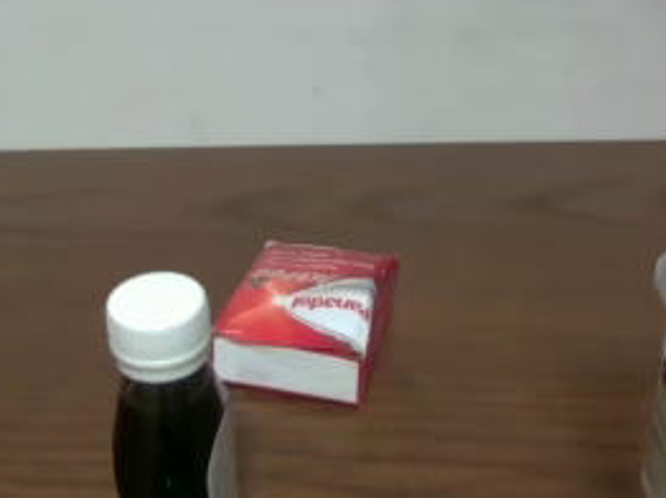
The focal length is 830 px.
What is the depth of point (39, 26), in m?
0.557
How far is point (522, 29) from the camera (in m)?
0.583
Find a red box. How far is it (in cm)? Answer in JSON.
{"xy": [298, 326], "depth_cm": 36.6}
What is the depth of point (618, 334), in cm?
42.5
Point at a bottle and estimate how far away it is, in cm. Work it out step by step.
Pixel: (176, 423)
Endpoints: (115, 441), (231, 432)
Size in the image = √((231 − 115)² + (441 − 432)²) = 116 px
True size ≈ 3.8 cm
Depth = focal length × true size / size in the image = 830 × 3.8 / 116 = 27.2 cm
